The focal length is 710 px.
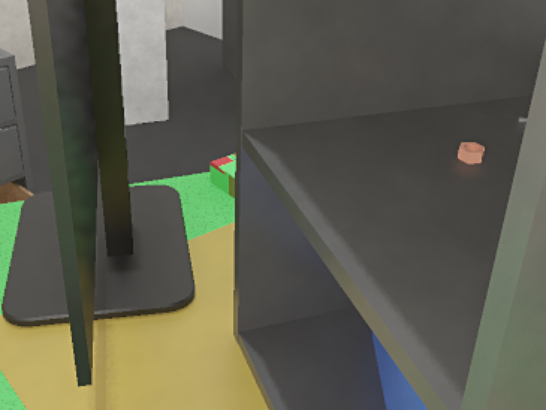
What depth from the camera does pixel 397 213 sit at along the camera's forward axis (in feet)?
1.39

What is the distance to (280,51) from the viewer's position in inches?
19.30

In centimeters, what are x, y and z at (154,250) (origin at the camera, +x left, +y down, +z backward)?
(11.7, 4.5, -71.3)

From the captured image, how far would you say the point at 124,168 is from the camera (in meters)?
0.66

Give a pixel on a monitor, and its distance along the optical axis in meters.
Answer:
(157, 208), 0.779 meters

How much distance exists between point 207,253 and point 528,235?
0.53 metres

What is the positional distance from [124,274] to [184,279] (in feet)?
0.19

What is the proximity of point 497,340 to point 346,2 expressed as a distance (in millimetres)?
304

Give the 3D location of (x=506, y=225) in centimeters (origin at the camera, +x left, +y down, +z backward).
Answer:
(-7.8, 0.7, -23.6)

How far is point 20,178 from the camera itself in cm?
172.6

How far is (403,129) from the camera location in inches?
20.59

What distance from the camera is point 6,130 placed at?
160.4 centimetres

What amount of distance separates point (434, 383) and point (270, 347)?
0.30 meters

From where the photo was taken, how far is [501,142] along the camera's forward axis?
510 millimetres

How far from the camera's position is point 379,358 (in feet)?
1.89
